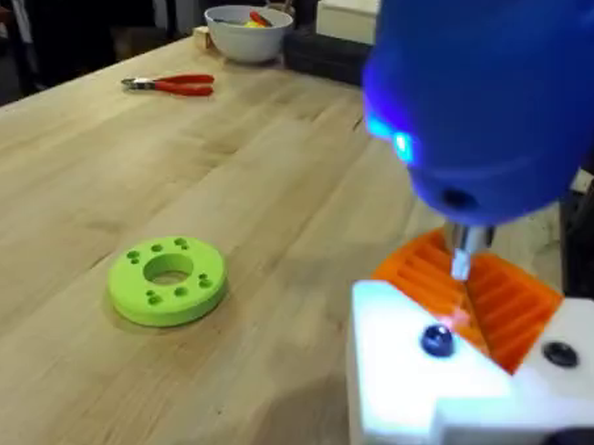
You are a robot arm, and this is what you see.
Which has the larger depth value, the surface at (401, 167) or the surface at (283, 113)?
the surface at (283, 113)
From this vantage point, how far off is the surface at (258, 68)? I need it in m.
about 0.843 m
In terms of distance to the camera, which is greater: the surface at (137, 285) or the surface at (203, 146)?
the surface at (203, 146)
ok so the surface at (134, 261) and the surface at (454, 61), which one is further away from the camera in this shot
the surface at (134, 261)
